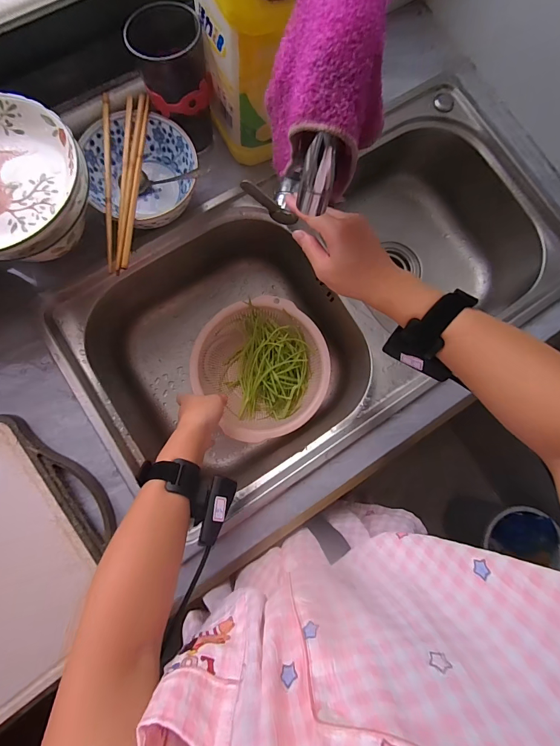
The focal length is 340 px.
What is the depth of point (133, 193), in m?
0.41
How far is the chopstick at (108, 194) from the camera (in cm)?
41.7
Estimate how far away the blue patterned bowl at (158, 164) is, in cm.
45.8
